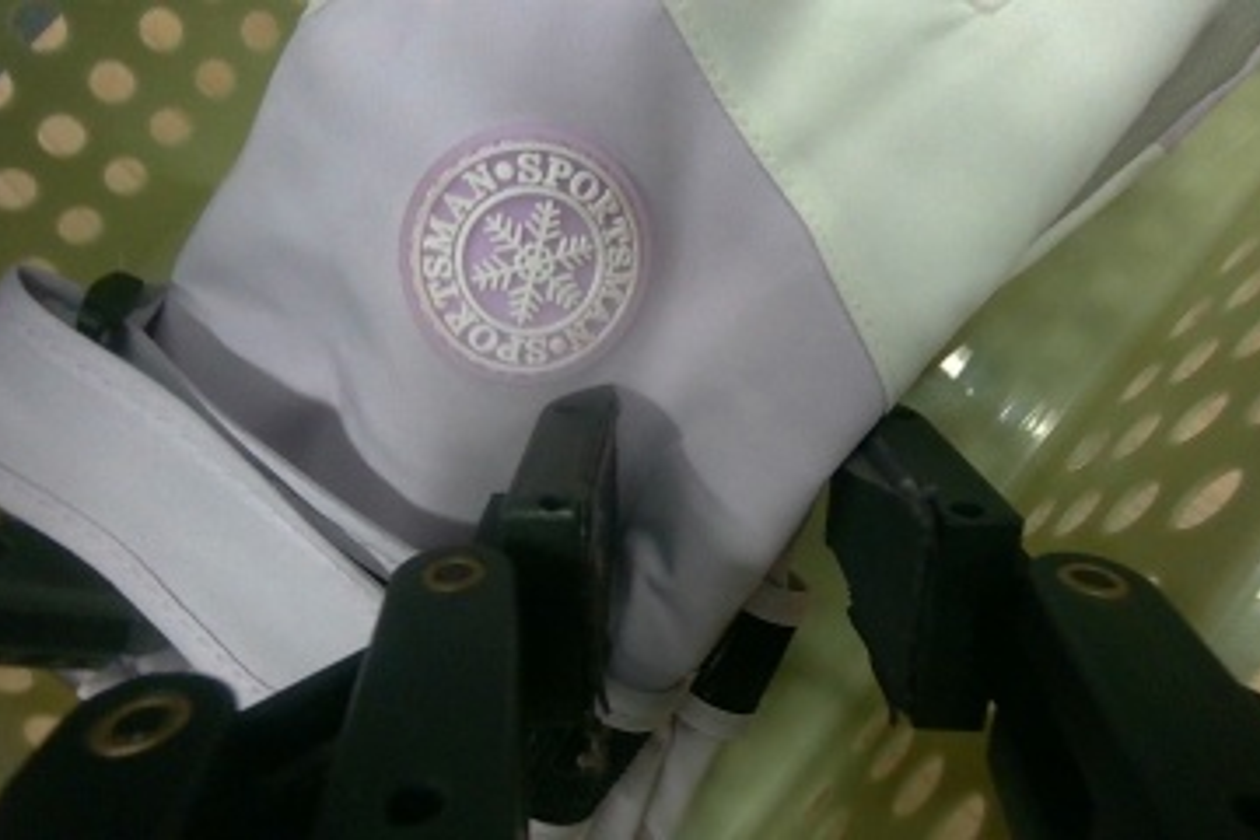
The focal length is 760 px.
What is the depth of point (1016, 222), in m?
0.089
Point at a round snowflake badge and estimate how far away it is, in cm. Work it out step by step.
Pixel: (530, 257)
Endpoints: (523, 138), (523, 372)
Size in pixels = 372 - 138 = 234 px
True size ≈ 2.7 cm
Distance from the camera = focal length · true size / size in pixels = 760 · 2.7 / 234 = 8.8 cm
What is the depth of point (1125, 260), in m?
0.156
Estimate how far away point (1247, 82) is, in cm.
16.0
